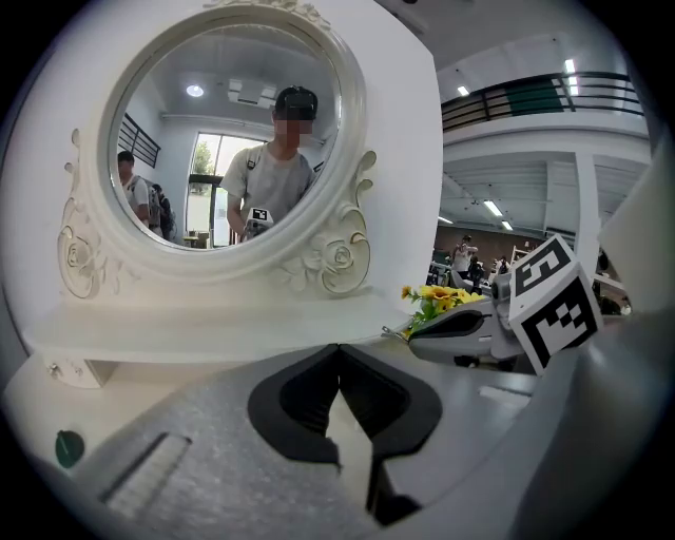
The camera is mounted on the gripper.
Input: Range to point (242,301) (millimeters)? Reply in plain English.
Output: Close to 250 millimetres.
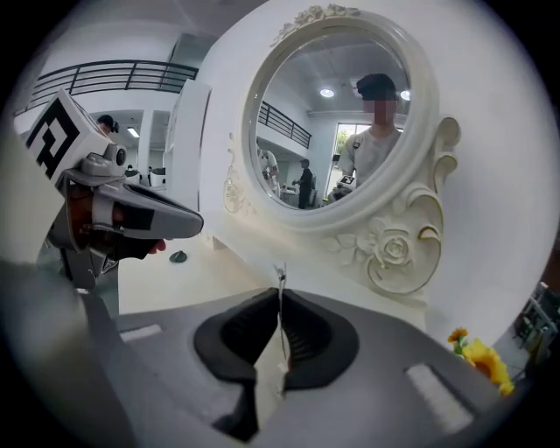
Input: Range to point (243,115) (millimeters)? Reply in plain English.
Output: Close to 363 millimetres.
